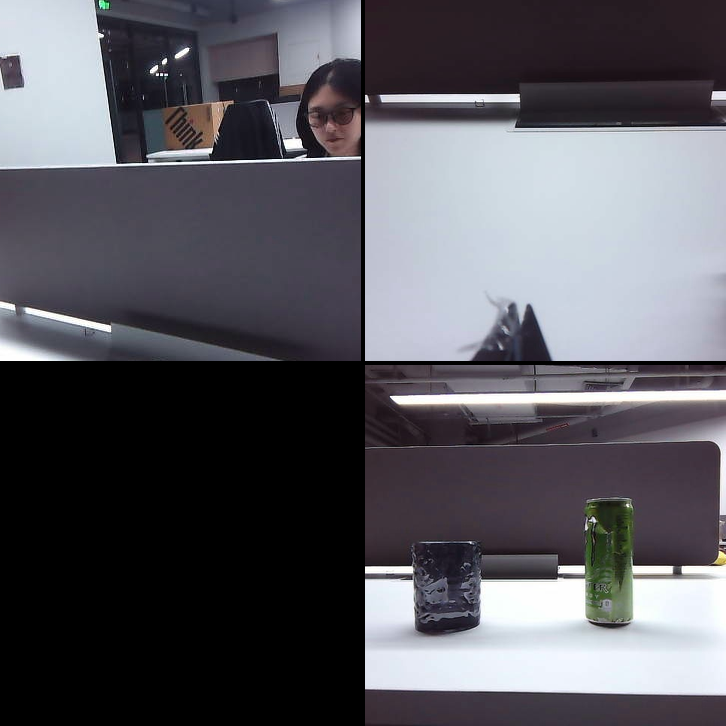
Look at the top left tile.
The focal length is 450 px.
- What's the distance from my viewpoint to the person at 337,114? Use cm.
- roughly 126.5 cm
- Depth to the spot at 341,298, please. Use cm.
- roughly 61.0 cm
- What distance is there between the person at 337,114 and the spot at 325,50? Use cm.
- roughly 478.9 cm
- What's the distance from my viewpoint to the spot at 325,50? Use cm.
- roughly 565.6 cm
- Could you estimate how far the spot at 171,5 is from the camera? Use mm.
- roughly 5878 mm
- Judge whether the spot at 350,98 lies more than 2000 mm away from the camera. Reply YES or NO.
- NO
